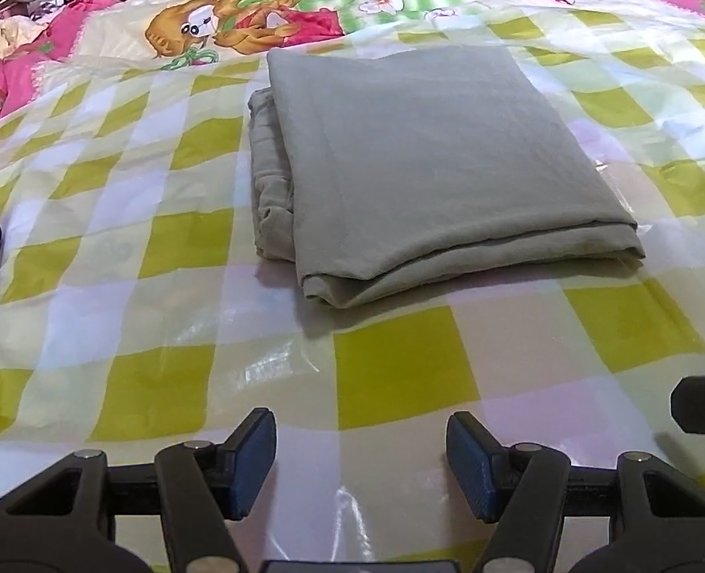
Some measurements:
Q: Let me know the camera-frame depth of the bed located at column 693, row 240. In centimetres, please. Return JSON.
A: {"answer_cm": 23.6}
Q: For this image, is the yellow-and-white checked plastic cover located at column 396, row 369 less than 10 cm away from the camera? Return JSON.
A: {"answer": false}
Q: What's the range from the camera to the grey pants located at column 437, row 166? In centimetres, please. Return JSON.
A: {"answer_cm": 27.0}
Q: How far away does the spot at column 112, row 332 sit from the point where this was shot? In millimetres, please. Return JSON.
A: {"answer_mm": 238}
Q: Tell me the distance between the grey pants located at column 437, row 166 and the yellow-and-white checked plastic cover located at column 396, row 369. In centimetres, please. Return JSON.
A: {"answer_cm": 12.5}
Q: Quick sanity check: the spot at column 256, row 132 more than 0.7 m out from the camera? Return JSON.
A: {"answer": false}
